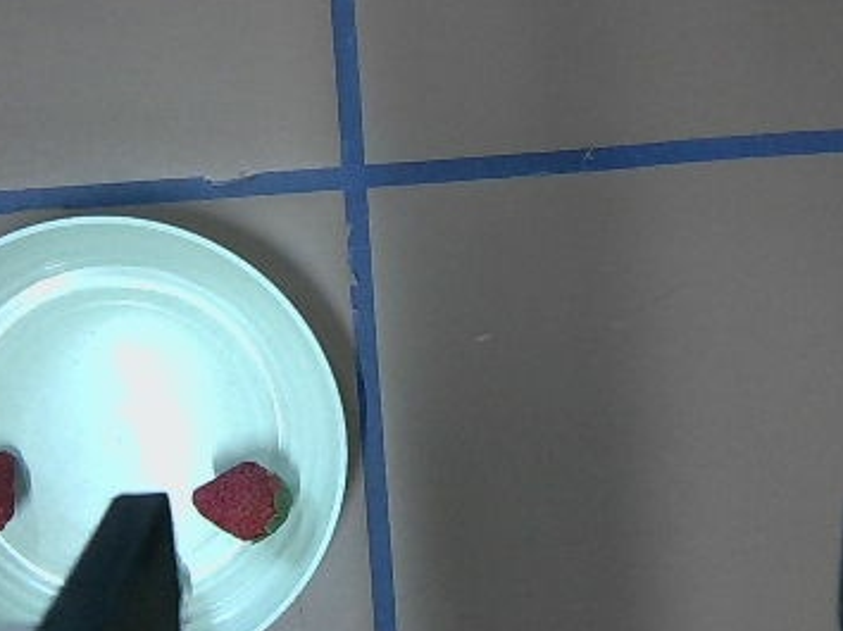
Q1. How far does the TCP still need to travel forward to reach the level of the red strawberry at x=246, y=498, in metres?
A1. Estimated 0.278m.

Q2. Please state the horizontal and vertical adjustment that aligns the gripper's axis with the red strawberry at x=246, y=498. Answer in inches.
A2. The gripper should go 3.6in left and 4.8in down.

